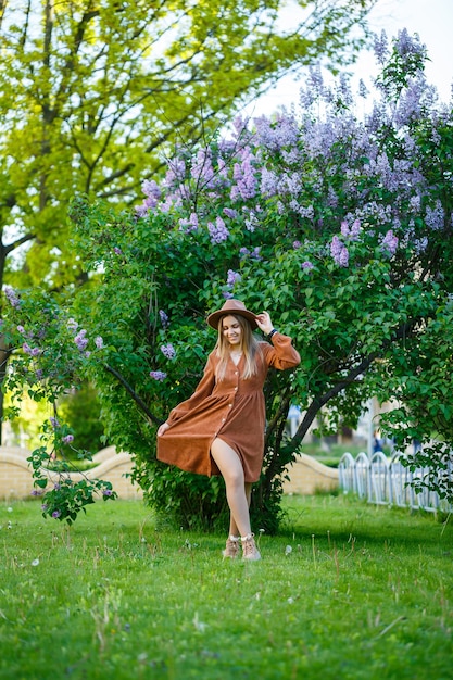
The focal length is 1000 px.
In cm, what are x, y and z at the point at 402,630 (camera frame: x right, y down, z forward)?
(76, 126, 432)

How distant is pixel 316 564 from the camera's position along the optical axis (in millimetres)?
6203

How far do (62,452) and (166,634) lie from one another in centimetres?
442

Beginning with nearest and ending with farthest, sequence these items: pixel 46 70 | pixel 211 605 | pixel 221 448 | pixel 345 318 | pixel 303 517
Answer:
pixel 211 605 → pixel 221 448 → pixel 345 318 → pixel 303 517 → pixel 46 70

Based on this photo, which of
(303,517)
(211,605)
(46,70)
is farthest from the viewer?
(46,70)

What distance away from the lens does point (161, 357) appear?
8.54 m

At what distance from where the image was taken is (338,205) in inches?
327

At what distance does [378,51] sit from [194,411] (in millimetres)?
3729

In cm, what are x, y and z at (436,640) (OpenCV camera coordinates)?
(89, 127, 421)

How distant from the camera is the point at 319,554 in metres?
6.84

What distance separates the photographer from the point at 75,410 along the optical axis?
21719 mm

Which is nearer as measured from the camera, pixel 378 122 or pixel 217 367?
pixel 217 367

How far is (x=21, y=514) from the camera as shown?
12.0 metres

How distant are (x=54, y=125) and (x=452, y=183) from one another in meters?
7.59

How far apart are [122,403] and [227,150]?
2.55 meters

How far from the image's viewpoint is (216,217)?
8.66 meters

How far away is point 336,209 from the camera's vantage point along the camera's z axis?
827cm

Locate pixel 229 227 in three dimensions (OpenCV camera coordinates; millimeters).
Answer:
(28, -961, 8508)

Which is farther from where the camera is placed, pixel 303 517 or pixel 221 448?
pixel 303 517

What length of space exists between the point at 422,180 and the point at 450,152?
349mm

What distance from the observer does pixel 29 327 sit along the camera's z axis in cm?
784

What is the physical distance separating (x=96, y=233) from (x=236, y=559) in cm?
343

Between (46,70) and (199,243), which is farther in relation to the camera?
(46,70)
